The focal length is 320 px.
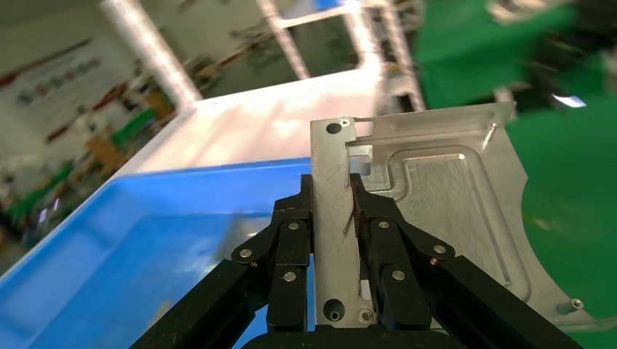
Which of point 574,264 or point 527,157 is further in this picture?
point 527,157

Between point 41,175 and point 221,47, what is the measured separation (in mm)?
2662

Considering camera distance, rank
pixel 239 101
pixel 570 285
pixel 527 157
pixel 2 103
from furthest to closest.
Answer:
pixel 2 103 → pixel 239 101 → pixel 527 157 → pixel 570 285

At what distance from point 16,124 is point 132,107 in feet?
4.051

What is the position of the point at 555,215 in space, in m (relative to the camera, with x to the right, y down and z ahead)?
(0.392, 0.059, 0.500)

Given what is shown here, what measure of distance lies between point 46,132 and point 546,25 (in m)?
4.489

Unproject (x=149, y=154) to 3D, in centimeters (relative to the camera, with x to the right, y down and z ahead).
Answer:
(-40.4, -6.1, 79.7)

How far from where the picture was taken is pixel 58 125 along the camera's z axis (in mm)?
3638

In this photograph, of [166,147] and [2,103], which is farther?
[2,103]

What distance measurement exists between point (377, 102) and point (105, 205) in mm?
450

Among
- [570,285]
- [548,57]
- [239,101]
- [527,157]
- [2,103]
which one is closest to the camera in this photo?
[570,285]

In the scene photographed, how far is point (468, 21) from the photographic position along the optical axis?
1.404 m

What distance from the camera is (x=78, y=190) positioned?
3.258 m

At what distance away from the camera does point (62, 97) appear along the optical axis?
375.2 centimetres

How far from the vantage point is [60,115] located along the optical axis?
3682 millimetres

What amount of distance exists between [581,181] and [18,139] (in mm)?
4496

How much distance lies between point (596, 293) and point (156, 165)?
80.1 cm

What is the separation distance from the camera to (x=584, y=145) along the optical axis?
574mm

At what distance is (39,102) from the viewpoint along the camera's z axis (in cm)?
354.1

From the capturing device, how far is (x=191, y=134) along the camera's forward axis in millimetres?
774

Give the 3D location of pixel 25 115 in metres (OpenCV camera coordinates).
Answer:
(-3.072, -0.677, 3.390)

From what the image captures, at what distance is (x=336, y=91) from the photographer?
60.7cm

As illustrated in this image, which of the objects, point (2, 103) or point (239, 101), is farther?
point (2, 103)
